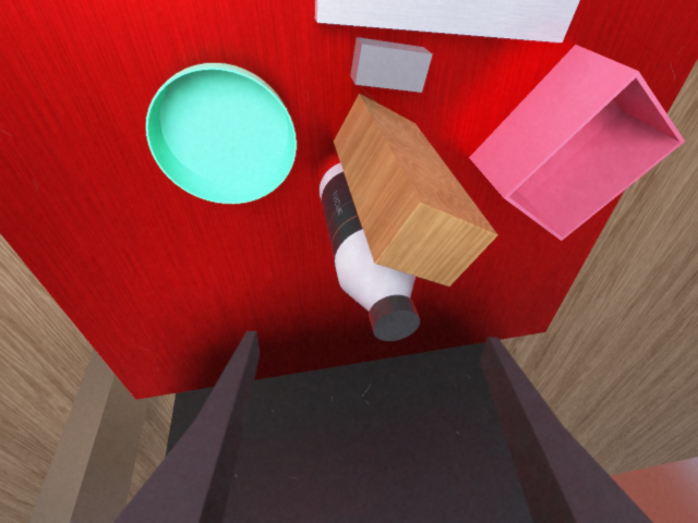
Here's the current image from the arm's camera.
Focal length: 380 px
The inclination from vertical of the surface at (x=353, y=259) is 25°.
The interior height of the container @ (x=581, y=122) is 7 cm.
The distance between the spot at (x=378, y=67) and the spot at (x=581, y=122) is 15 cm.
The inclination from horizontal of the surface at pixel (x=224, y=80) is 0°.
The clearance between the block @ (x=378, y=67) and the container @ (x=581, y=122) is 9 cm.
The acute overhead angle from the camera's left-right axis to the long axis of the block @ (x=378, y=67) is 9°.
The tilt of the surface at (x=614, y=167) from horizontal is 90°.
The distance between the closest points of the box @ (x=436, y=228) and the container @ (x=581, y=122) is 7 cm.
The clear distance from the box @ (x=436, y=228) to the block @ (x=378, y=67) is 1 cm.
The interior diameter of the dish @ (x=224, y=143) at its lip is 10 cm.
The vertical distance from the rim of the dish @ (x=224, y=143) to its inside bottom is 2 cm.
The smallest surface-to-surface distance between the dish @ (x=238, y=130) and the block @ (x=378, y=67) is 5 cm.
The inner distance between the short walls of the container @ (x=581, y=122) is 11 cm.
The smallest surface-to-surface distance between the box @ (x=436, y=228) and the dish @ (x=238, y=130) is 3 cm.
